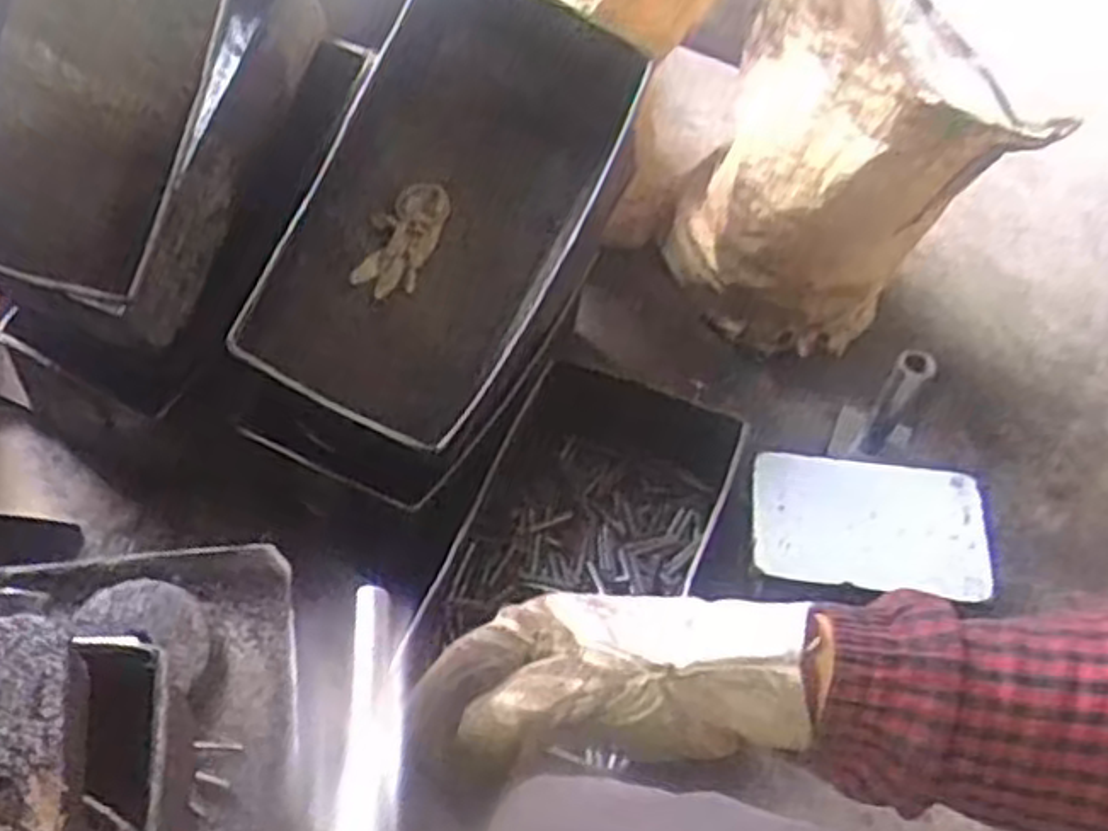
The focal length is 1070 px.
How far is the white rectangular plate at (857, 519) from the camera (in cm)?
144.2
